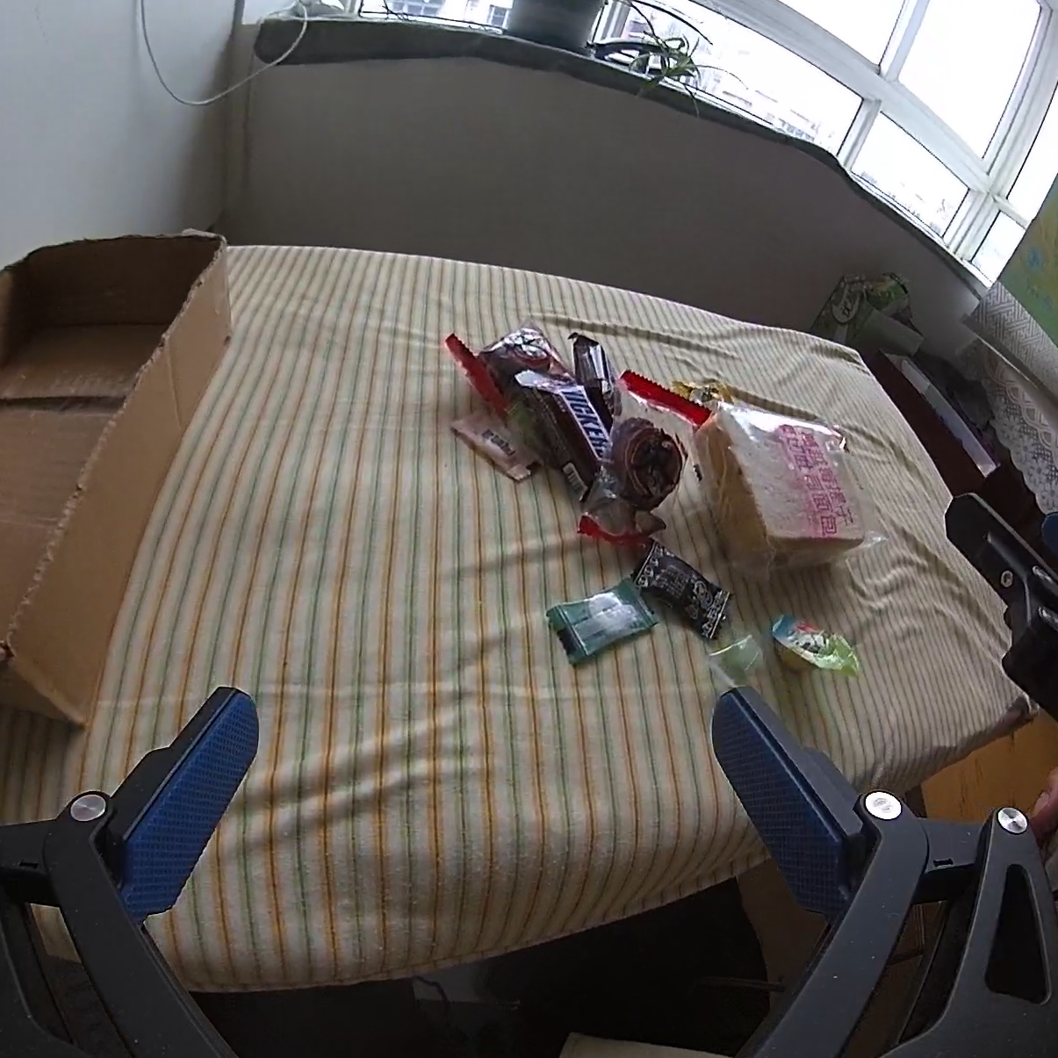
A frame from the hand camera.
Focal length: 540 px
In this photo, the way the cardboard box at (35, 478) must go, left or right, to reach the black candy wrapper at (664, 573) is right.
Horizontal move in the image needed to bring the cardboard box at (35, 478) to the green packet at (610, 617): right.
